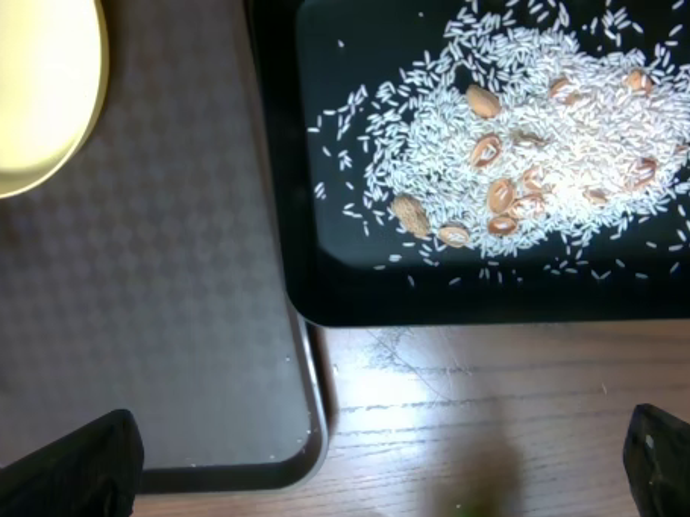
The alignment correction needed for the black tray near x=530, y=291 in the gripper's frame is 90 mm right and 59 mm down.
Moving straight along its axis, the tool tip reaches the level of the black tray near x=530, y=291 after 185 mm.
